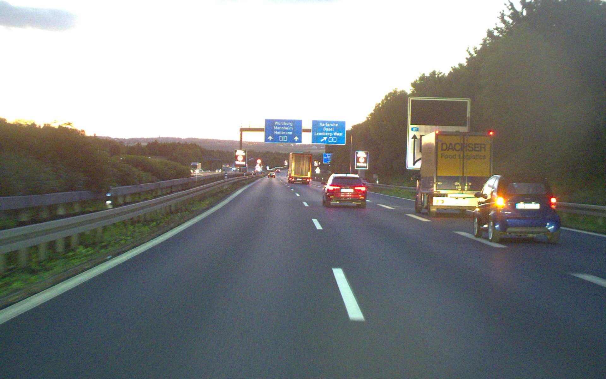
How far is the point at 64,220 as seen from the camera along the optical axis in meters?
19.8

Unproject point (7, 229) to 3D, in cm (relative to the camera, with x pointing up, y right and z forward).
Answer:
(-61, -410, 1514)

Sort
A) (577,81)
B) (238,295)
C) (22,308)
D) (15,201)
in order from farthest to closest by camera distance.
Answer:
(577,81) > (15,201) > (238,295) > (22,308)

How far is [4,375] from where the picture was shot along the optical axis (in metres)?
8.17

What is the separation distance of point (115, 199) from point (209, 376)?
588 inches

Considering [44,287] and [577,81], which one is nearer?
[44,287]

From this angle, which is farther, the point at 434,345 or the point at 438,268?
the point at 438,268

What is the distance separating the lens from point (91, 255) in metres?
19.0

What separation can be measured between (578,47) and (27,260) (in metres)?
56.6

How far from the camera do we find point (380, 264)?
18412 millimetres

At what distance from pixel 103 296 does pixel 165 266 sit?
414 cm

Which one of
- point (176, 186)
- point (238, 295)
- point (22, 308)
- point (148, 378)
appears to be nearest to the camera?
point (148, 378)

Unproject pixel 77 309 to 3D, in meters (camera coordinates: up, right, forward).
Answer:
(-1.38, -2.51, 12.17)

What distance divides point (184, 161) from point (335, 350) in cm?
3387

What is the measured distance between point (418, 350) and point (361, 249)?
1257 centimetres

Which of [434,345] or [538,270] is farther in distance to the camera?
[538,270]

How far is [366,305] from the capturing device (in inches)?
500

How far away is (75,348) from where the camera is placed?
9.51 metres

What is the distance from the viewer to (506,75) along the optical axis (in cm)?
6494

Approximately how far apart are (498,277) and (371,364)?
7836 mm

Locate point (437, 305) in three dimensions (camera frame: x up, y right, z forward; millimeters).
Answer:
(-1395, 1600, 12659)

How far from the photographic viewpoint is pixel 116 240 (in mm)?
23256

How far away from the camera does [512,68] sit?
206 feet
